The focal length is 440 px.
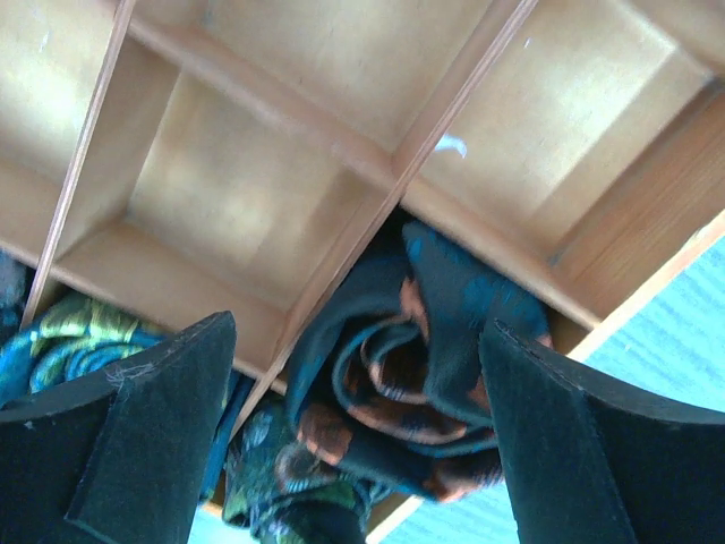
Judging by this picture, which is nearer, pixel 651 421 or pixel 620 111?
pixel 651 421

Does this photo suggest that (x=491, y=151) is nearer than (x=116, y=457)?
No

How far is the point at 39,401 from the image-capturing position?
7.4cm

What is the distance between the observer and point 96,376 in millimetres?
90

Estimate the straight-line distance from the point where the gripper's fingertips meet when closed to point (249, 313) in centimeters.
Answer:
5.7

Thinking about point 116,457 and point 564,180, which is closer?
point 116,457

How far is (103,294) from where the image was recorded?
0.495 feet

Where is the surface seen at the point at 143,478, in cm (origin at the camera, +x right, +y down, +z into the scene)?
(-4.4, 4.1, 8.7)

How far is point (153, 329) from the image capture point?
6.13 inches

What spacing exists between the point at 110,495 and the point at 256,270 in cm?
12.1

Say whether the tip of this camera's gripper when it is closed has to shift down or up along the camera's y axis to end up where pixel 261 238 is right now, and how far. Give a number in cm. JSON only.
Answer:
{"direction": "up", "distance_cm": 3.2}

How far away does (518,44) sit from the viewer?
5.90 inches

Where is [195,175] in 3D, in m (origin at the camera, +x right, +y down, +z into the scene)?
(-0.065, -0.039, 0.173)

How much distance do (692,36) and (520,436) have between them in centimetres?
14.4

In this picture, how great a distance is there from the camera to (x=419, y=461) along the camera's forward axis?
16.2cm

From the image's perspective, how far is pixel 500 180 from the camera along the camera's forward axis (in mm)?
173

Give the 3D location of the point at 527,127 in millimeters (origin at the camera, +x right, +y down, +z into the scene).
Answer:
(61, -54, 163)

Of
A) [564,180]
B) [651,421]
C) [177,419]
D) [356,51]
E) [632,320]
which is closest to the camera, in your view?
[651,421]

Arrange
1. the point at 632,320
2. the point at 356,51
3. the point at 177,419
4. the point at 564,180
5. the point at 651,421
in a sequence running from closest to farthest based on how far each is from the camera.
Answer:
the point at 651,421
the point at 177,419
the point at 356,51
the point at 564,180
the point at 632,320

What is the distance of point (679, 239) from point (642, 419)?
0.305ft

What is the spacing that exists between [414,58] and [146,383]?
12.9cm

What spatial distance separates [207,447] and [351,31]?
138 mm

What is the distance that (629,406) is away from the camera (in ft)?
0.25

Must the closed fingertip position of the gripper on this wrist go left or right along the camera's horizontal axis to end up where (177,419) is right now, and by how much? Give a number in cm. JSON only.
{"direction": "left", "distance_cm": 4.1}

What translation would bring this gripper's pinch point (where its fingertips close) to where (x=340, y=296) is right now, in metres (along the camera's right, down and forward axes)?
(-0.005, -0.010, -0.010)

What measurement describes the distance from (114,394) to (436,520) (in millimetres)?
252

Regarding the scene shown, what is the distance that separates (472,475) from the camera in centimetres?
15.7
